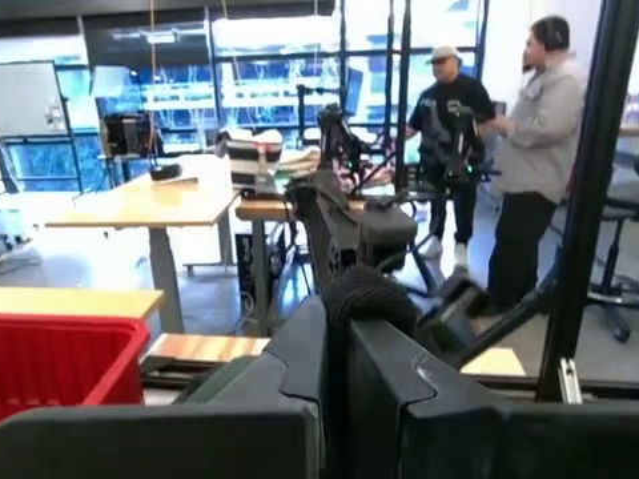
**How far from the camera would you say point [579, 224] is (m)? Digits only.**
0.586

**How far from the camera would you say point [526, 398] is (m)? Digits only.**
0.747

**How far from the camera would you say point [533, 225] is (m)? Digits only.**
2.168

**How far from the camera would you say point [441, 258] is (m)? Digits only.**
3.214

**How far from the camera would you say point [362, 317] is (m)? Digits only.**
0.091

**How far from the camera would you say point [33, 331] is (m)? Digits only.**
0.564

